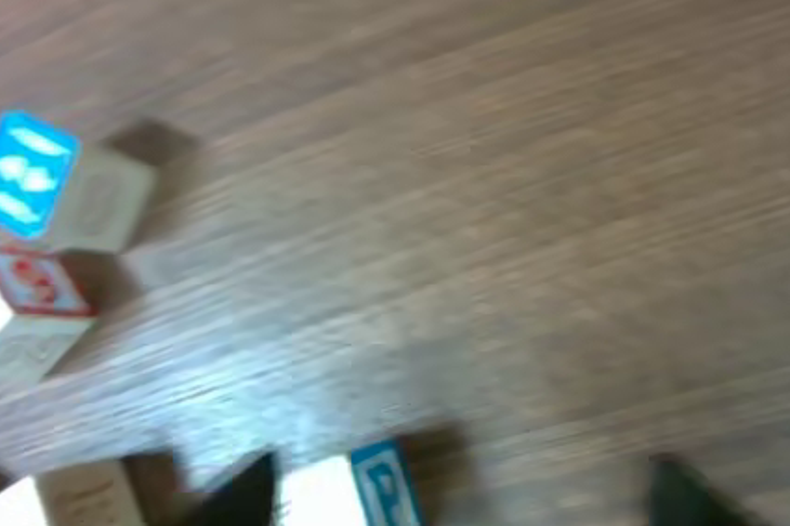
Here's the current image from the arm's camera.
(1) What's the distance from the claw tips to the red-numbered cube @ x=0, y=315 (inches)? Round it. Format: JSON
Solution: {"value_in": 6}
